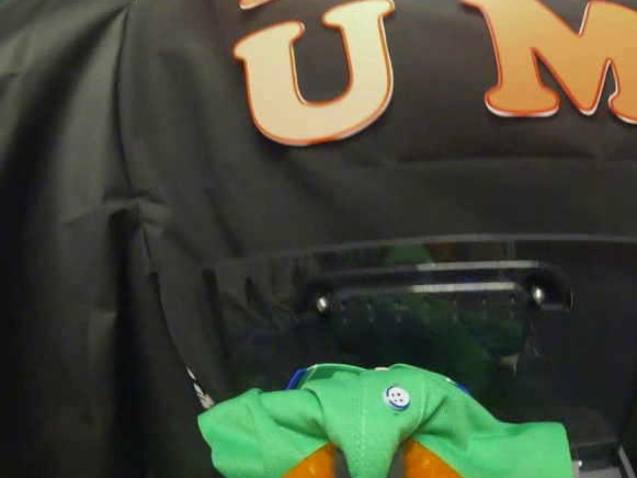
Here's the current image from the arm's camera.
What's the straight distance from the point at (146, 344) over to the point at (120, 186), in mm?
=> 399 mm
Determine the distance from the point at (342, 434) to the point at (482, 182). Report lengths in mm.
=> 520 mm
When you look at this picture and think about how far things are from the camera, which would you say is nearer, the point at (120, 186) or the point at (427, 86)?
=> The point at (427, 86)
Need depth of the point at (342, 434) from the camera. Report lengths in mm.
=> 111 mm
Can you tell me which is farther away, the point at (482, 182) or the point at (320, 175)?
=> The point at (320, 175)
distance from camera to the point at (223, 146), in mm?
=> 734 mm
Q: distance between the point at (320, 175) and the point at (427, 86), in mm?
=> 262 mm
Say whether the point at (146, 344) is located less than 600 mm from the camera that shot this. True or false?
=> False
